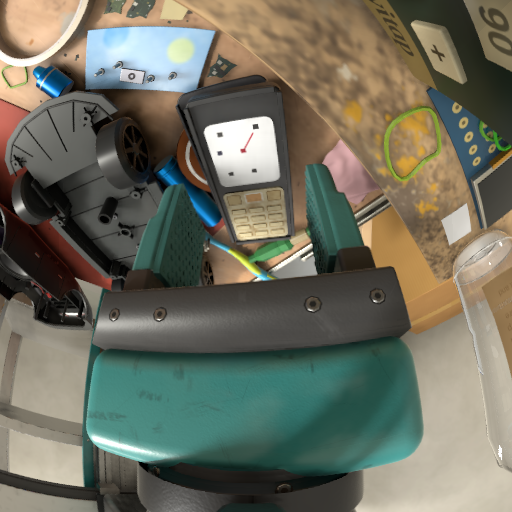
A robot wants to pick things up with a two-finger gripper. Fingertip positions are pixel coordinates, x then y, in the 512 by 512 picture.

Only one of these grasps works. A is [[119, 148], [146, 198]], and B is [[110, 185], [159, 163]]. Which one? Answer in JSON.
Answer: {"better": "B", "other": "finger_hits_object"}

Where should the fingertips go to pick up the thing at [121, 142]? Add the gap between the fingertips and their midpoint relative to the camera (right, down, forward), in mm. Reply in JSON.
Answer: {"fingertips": [[97, 169], [151, 146]], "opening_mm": 37, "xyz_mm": [-71, -52, 114]}

